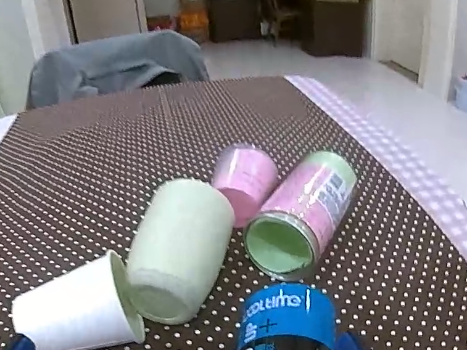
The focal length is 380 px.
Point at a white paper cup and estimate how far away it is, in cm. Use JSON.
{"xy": [85, 309], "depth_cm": 24.9}
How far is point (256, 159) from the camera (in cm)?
37.7
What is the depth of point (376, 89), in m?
2.75
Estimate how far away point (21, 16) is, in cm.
193.3
